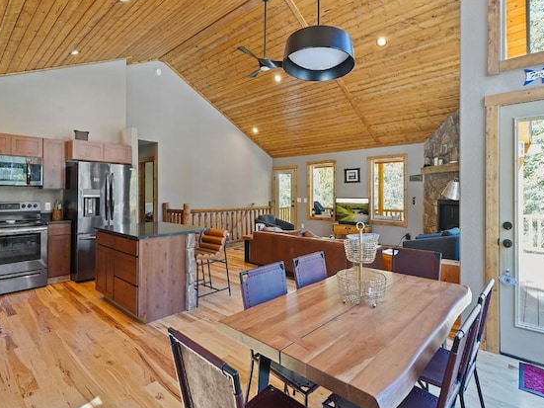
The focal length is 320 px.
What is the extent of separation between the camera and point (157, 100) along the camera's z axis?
7240 mm

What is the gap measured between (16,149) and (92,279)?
2.18m

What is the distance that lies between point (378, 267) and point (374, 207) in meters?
4.31

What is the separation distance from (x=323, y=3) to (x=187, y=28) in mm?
2280

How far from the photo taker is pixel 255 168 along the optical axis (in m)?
9.50

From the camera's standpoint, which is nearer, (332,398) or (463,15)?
(332,398)

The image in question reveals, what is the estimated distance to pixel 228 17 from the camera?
522 centimetres

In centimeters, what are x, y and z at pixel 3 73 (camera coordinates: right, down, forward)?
(-392, -192, 480)

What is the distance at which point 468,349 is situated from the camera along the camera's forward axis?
4.41ft

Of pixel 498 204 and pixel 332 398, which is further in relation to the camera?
pixel 498 204

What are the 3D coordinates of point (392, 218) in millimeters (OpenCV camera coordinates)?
(3056, 369, 7829)

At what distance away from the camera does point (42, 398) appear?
2.27 metres

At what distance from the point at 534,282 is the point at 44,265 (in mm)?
5934

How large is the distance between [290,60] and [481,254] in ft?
7.48

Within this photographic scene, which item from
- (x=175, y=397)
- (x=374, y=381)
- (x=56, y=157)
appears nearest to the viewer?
(x=374, y=381)

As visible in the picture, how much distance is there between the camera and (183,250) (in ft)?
12.4

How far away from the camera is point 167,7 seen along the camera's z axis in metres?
4.10

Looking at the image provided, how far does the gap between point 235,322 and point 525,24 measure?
324cm

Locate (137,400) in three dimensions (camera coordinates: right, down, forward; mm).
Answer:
(-891, 1310, 2200)

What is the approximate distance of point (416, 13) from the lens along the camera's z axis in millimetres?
4374

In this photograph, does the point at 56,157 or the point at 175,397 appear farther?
the point at 56,157

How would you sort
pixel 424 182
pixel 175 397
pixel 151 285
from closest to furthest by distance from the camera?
pixel 175 397
pixel 151 285
pixel 424 182

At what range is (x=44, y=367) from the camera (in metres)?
2.64
